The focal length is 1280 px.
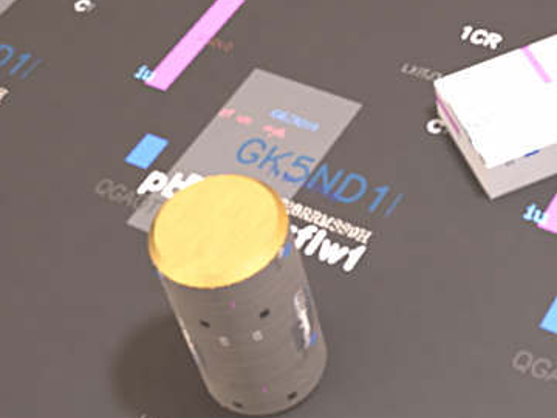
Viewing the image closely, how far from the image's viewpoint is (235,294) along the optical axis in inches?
22.80

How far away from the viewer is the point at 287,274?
59.4cm

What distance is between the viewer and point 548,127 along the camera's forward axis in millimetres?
713

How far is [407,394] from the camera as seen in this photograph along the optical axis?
2.152 ft

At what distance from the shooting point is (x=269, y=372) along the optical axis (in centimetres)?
63.0

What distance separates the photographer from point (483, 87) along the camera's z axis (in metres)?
0.742

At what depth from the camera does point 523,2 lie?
2.700ft

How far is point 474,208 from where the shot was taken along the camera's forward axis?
0.724 metres
